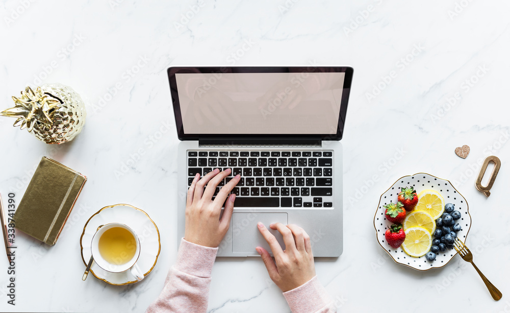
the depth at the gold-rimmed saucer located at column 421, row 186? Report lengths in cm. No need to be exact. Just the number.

70

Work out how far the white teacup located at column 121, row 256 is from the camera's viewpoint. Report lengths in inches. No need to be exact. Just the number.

27

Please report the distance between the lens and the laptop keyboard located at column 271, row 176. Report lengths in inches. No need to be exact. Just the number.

27

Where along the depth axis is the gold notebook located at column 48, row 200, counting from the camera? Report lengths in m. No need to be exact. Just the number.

0.70

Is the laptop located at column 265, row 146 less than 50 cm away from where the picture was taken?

no

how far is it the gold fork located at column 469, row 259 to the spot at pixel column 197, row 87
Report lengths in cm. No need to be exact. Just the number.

59

